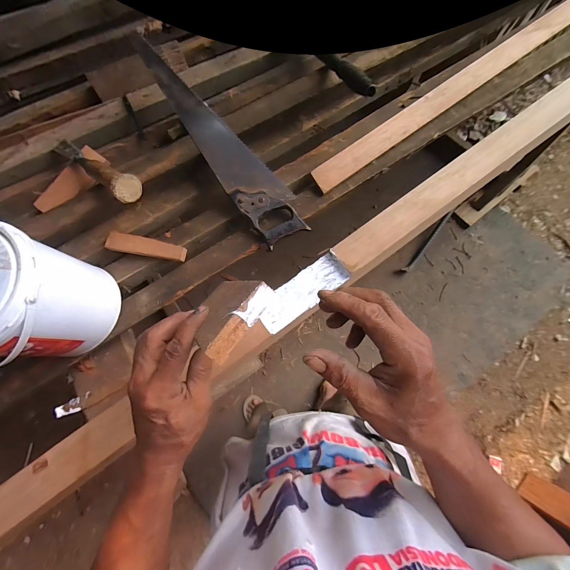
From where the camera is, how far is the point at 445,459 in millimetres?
228

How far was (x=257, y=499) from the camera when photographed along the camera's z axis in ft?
1.041

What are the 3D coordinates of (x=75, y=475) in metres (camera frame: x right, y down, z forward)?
(-0.278, 0.253, 0.387)

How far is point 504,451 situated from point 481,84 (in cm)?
132.4

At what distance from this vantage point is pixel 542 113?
0.481m

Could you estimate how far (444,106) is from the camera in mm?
594

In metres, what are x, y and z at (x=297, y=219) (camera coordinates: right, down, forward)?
(0.025, -0.131, 0.550)

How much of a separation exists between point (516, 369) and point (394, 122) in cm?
126.4

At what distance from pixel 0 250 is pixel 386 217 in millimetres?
545

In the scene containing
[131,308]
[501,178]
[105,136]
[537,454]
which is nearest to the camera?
[131,308]

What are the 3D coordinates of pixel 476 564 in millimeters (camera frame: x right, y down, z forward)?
(160, 233, 235)

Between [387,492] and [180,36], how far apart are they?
897 millimetres

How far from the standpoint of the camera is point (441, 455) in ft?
0.746

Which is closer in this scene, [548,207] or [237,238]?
[237,238]

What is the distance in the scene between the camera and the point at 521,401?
3.944ft

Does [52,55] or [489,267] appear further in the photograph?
[489,267]

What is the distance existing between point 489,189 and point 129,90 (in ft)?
4.837

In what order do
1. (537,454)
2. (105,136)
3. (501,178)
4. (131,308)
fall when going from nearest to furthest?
1. (131,308)
2. (105,136)
3. (537,454)
4. (501,178)

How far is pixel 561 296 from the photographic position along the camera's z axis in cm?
127.9

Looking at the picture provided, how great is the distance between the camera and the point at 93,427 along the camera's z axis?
1.336 ft

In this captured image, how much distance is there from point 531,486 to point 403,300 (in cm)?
82.9

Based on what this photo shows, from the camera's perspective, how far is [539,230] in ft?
4.445

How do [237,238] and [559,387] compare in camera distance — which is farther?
[559,387]
